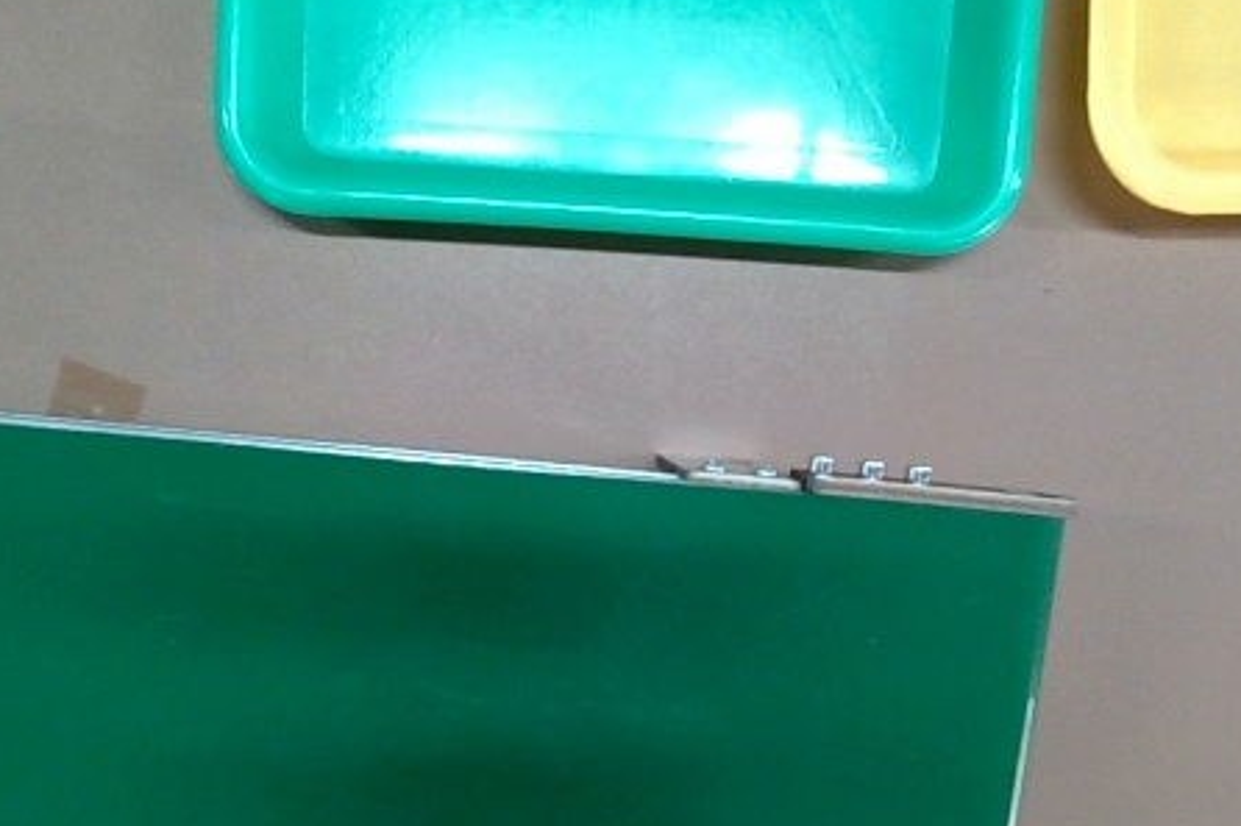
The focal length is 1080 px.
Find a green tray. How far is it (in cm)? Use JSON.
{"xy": [761, 37], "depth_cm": 35.2}
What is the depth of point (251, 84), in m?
0.33
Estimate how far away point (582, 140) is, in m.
0.35
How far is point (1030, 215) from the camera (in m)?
0.36
